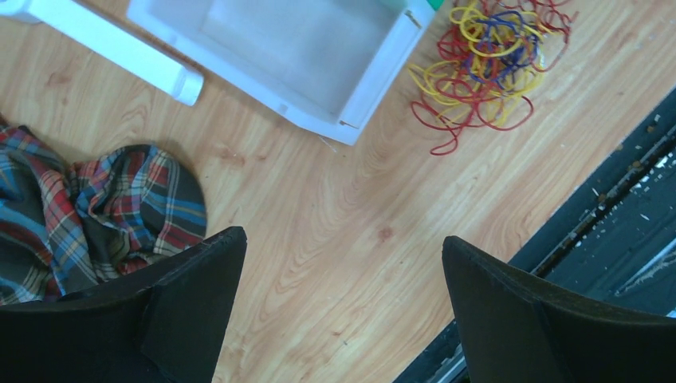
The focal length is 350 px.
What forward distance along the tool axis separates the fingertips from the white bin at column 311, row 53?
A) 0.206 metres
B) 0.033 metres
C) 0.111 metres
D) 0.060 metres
A) 0.206 metres
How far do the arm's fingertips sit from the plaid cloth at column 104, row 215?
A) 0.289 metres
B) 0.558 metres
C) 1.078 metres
A) 0.289 metres
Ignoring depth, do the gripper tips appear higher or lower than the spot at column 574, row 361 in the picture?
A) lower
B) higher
B) higher
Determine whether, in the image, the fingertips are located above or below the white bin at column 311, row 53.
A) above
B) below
B) below
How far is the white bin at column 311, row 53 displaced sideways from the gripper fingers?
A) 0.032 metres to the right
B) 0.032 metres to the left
B) 0.032 metres to the left
